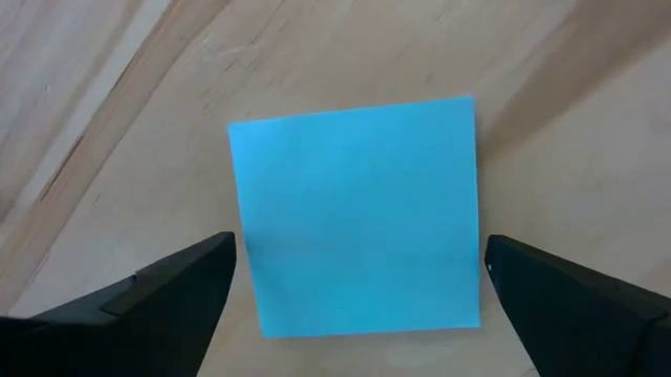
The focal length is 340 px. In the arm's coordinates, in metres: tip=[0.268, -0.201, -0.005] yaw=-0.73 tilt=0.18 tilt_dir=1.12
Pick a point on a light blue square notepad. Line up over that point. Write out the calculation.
Light blue square notepad: at (354, 177)
Where the gripper would land: (369, 251)
Error right in the picture: about -0.005 m
Error up in the picture: about 0.025 m
Picture right, in the arm's axes = (cos(yaw), sin(yaw)) = (cos(-0.73), sin(-0.73)) = (0.745, -0.667)
Picture up, in the arm's axes = (-sin(yaw), cos(yaw)) = (0.667, 0.745)
Move = error right * picture right + error up * picture up = -0.005 * (0.745, -0.667) + 0.025 * (0.667, 0.745) = (0.013, 0.022) m
New position = tip + move = (0.268, -0.201) + (0.013, 0.022) = (0.281, -0.179) m
Distance to move = sqrt(0.013^2 + 0.022^2) = 0.026 m
Lined up already (within 0.02 m)? 0.026 >= 0.02, so no
